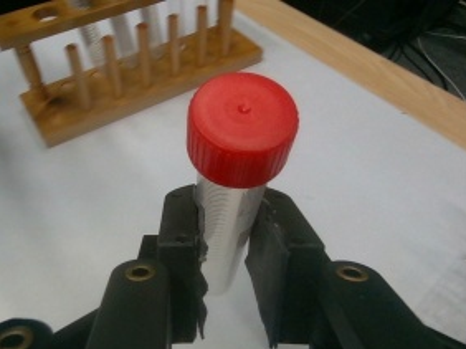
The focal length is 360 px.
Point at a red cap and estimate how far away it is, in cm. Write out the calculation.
Location: (242, 111)
Edges: (242, 73), (242, 187)
Size in pixels = 187 - 73 = 114 px
Real size ≈ 1.9 cm
Depth = focal length · real size / size in pixels = 360 · 1.9 / 114 = 6.0 cm
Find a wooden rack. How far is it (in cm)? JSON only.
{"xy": [76, 103], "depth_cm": 32.2}
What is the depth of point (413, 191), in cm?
28.1
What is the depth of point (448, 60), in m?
1.475
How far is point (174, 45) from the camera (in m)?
0.321
